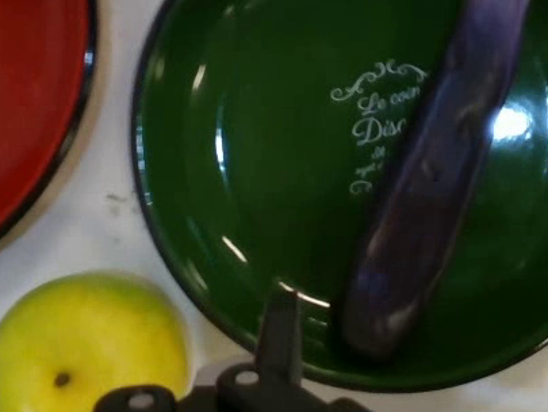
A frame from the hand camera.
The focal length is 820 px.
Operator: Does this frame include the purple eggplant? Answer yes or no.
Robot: yes
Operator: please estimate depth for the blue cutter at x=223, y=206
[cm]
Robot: not in the image
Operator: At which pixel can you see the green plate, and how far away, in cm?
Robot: x=260, y=130, 38.3 centimeters
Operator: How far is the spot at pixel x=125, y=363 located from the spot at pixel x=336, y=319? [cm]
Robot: 9.2
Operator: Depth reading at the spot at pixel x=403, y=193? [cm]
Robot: 33.8
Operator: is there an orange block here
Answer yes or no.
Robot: no
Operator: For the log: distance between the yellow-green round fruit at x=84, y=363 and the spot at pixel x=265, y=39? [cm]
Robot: 16.3
